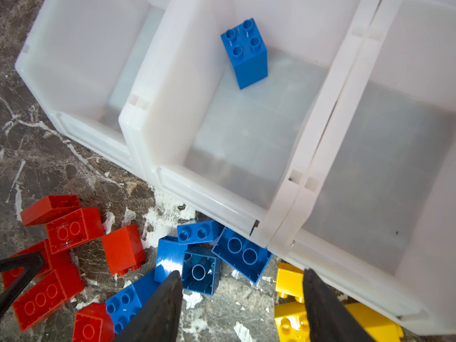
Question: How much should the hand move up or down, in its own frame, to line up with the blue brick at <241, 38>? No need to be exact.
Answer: Up by 11 centimetres

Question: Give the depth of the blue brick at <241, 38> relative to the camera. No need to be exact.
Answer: 16 centimetres

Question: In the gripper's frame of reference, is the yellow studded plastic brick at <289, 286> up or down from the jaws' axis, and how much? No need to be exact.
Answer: Down by 7 centimetres

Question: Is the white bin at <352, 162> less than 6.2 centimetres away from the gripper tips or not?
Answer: Nope

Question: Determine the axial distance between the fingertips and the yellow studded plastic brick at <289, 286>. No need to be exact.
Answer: 5 centimetres

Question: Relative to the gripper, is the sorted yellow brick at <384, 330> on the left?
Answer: Nope

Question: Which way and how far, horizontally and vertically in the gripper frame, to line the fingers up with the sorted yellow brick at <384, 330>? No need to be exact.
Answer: Right by 11 centimetres, down by 7 centimetres

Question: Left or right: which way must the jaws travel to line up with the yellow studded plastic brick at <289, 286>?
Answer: Right

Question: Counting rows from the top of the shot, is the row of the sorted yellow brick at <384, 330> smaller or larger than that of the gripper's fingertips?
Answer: Larger

